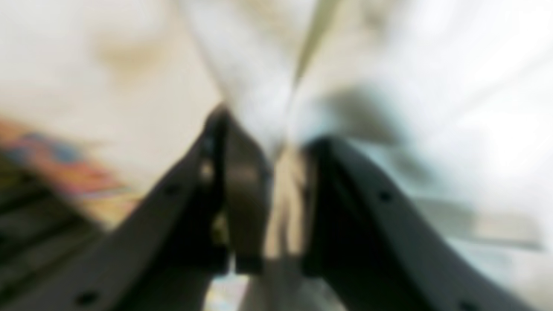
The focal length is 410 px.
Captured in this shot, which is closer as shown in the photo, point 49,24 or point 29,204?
point 49,24

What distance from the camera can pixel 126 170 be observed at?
19.1cm

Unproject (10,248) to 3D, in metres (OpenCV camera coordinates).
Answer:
(-0.152, 0.053, 0.230)

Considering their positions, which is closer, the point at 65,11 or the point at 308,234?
the point at 308,234

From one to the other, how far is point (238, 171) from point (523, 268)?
136mm

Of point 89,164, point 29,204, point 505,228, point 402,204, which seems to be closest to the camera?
point 402,204

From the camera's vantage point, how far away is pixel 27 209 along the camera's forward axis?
0.836 feet

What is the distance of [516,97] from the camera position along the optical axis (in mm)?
151

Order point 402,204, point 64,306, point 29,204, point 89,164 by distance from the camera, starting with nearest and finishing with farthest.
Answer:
1. point 64,306
2. point 402,204
3. point 89,164
4. point 29,204

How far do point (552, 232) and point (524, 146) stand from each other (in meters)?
0.037

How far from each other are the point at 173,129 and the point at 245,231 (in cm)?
9.8

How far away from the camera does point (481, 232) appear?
0.541 feet

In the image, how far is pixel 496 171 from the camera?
15.8 cm

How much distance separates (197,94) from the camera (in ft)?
0.580

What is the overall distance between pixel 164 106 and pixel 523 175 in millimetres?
150

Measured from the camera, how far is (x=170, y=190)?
0.086m

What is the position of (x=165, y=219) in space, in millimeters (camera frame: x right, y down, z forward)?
(-21, 12, 76)

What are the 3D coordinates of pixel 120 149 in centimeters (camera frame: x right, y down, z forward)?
(-7.2, -0.3, 18.8)

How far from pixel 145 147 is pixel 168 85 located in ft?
0.100

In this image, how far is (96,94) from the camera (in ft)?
0.607

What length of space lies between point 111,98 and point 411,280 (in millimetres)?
162

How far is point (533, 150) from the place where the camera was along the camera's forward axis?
0.154 meters
